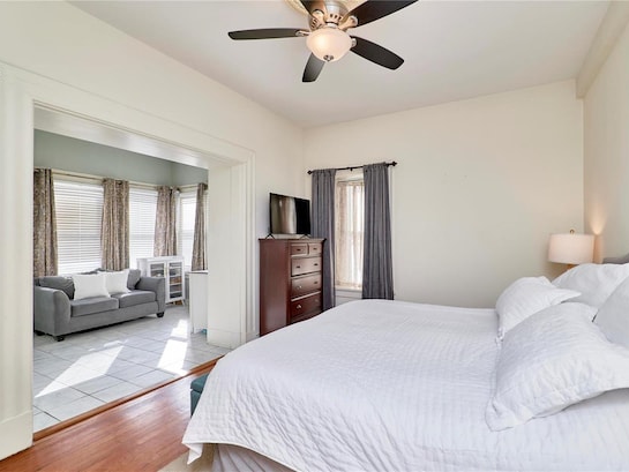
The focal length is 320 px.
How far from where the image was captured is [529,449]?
89 centimetres

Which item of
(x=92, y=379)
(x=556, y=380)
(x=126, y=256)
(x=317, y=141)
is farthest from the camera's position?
(x=126, y=256)

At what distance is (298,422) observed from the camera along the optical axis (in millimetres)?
1227

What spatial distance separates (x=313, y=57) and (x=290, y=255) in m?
2.04

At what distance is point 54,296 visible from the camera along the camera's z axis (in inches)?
156

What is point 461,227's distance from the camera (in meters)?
3.58

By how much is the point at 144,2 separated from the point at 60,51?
64 centimetres

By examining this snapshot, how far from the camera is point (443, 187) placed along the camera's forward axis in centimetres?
369

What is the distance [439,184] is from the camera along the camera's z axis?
371 centimetres

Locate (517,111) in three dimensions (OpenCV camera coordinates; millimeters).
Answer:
(2135, -1307, 3299)

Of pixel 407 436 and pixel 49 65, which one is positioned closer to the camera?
pixel 407 436

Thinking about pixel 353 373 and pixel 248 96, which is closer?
pixel 353 373

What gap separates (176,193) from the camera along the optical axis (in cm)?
656

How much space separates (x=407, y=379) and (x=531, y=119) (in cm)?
325

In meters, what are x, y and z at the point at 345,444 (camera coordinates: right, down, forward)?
(0.11, 0.72, 1.12)

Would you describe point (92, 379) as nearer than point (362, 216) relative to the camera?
Yes

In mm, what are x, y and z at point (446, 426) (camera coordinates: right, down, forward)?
(414, 596, 997)

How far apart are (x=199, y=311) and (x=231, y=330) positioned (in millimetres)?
797

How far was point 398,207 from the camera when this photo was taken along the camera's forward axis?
3.96 meters

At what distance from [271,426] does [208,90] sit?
10.1ft

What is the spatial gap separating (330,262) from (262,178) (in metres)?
1.39

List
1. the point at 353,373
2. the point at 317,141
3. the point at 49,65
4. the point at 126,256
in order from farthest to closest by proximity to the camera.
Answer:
the point at 126,256 > the point at 317,141 > the point at 49,65 > the point at 353,373

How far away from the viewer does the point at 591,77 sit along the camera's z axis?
268 cm
